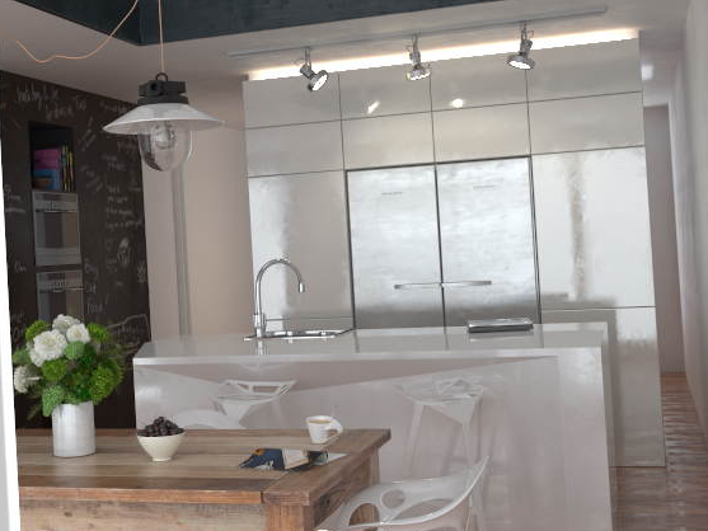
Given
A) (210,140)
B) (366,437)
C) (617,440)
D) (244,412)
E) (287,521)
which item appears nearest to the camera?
(287,521)

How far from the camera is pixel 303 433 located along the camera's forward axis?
3740mm

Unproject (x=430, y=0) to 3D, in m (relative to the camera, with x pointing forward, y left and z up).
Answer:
(5.62, -0.38, 1.31)

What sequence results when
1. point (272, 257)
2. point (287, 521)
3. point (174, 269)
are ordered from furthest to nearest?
point (174, 269), point (272, 257), point (287, 521)

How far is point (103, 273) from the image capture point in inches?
301

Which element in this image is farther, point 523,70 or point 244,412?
point 523,70

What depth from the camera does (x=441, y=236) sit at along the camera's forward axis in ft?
22.6

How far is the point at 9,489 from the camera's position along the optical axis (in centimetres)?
106

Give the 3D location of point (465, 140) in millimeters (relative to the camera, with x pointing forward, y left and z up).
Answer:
(6825, -663, 750)

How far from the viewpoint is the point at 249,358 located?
516 centimetres

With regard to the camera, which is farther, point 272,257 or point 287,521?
point 272,257

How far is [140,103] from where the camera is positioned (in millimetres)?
3372

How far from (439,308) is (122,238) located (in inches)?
96.6

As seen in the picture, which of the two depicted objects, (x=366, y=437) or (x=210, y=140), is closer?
(x=366, y=437)

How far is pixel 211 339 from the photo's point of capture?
19.0 ft

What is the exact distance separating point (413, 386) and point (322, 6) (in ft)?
6.87

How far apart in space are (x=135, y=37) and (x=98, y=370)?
2939mm

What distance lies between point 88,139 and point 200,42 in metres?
1.77

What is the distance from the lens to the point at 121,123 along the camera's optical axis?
3272 millimetres

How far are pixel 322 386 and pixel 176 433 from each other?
6.24 ft

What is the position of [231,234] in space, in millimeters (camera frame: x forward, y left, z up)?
(10225, 1113, 283)

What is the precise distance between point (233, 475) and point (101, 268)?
188 inches

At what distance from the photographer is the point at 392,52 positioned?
22.5 ft
